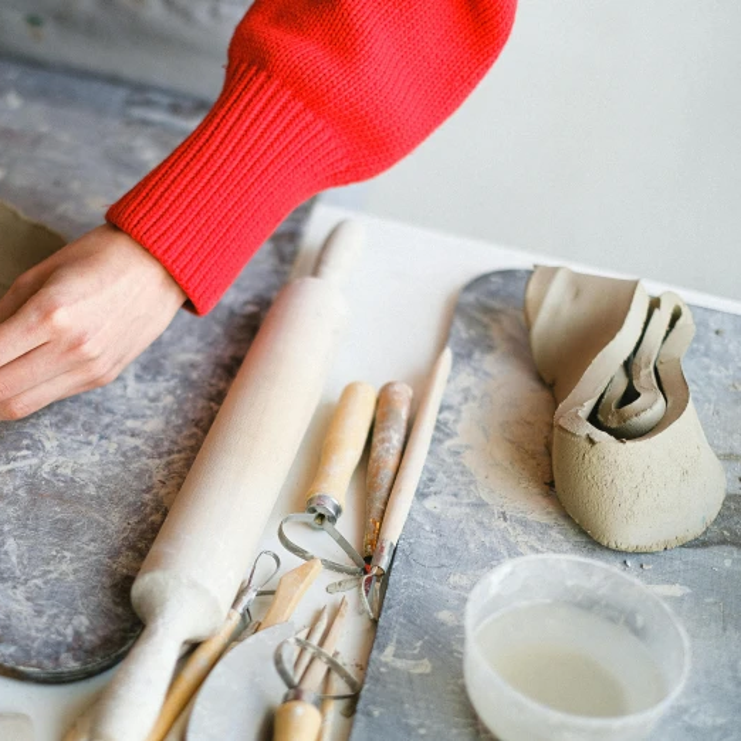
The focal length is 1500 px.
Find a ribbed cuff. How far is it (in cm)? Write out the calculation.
Pixel: (229, 183)
Endpoints: (161, 260), (300, 104)
Size in pixels = √((300 - 161)² + (260 - 104)²) = 209 px
Real size ≈ 11.5 cm
Depth = focal length × real size / size in pixels = 1500 × 11.5 / 209 = 82.5 cm
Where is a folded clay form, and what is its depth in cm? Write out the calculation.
Pixel: (622, 409)
Endpoints: (577, 273), (665, 545)
Size in pixels = √((665 - 577)² + (545 - 273)²) = 286 px
Real size ≈ 15.1 cm
Depth = focal length × real size / size in pixels = 1500 × 15.1 / 286 = 79.2 cm
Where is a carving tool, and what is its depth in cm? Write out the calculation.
Pixel: (406, 484)
Endpoints: (372, 618), (449, 348)
Size in pixels = √((449 - 372)² + (618 - 348)²) = 281 px
Real size ≈ 14.5 cm
Depth = focal length × real size / size in pixels = 1500 × 14.5 / 281 = 77.4 cm
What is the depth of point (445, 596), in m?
0.74
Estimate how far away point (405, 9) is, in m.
0.83
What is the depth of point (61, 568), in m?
0.74
